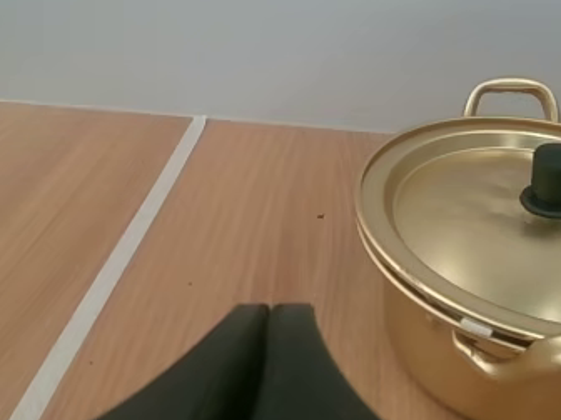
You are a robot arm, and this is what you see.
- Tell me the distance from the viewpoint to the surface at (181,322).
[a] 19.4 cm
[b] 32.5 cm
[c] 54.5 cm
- [b] 32.5 cm
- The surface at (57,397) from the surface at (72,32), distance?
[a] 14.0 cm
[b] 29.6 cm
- [b] 29.6 cm
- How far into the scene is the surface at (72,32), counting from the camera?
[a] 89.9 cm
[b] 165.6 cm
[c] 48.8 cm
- [c] 48.8 cm
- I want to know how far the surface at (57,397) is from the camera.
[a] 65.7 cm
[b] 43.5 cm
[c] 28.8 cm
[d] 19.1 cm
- [c] 28.8 cm
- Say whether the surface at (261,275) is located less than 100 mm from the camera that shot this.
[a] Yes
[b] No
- [b] No
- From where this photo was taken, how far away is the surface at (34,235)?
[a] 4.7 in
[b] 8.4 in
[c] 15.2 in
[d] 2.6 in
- [c] 15.2 in
